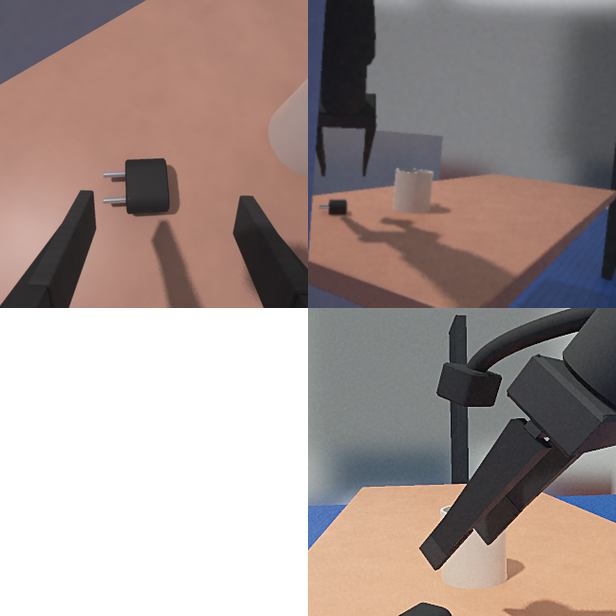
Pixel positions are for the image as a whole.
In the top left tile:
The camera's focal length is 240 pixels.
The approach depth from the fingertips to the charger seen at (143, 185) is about 6cm.
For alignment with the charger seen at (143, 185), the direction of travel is left.
